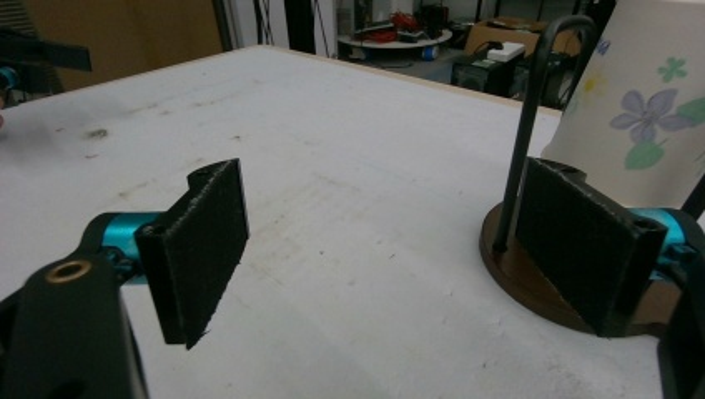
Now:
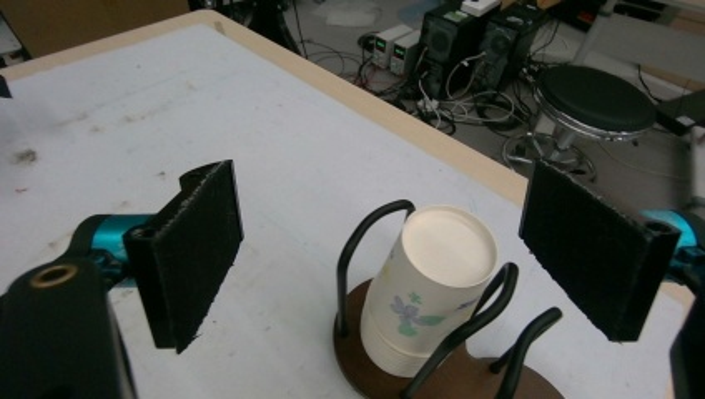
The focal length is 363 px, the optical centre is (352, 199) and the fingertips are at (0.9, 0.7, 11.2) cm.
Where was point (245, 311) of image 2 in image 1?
[359, 241]
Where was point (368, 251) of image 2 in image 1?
[487, 182]
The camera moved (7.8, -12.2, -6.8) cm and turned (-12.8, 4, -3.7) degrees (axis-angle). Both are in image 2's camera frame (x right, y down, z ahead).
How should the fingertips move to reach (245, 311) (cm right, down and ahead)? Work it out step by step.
In image 1: (359, 241)
Lens distortion: small
Corrected for the turn = (359, 241) rotated by (12.8, -4, 3.7) degrees = (333, 159)
Shift in y = 159 - 311 = -152 px
Pixels from centre = 159 - 199 = -40 px
Depth = (focal length * move down - pixels from centre * move ahead) / shift = (363 * (-12.2) - (-40) * (-6.8)) / (-152) = (-4428.6 - 272) / (-152) = -4700.6 / (-152) = 30.9 cm
Right of the camera ~ -9.2 cm
Down from the camera ~ 9.7 cm
From the fingertips = (right, down, depth) - fingertips = (-9.2, 9.7, 30.9) - (0.9, 0.7, 11.2) = (-10.1, 9.0, 19.7) cm
Would closing now pinch that exact spot? no
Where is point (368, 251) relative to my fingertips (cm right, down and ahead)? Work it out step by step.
In image 1: (487, 182)
Lens distortion: small
Corrected for the turn = (487, 182) rotated by (12.8, -4, 3.7) degrees = (466, 108)
Shift in y = 108 - 251 = -143 px
Pixels from centre = 108 - 199 = -91 px
Depth = (focal length * move down - pixels from centre * move ahead) / shift = (363 * (-12.2) - (-91) * (-6.8)) / (-143) = (-4428.6 - 618.8) / (-143) = -5047.4 / (-143) = 35.3 cm
Right of the camera = (x - centre x) * depth / focal length = (368 - 352) * 35.3 / 363 = 1.6 cm
Down from the camera = (y - centre y) * depth / focal length = (251 - 199) * 35.3 / 363 = 5.1 cm
From the fingertips = (right, down, depth) - fingertips = (1.6, 5.1, 35.3) - (0.9, 0.7, 11.2) = (0.7, 4.4, 24.1) cm
Would closing now pinch that exact spot? no
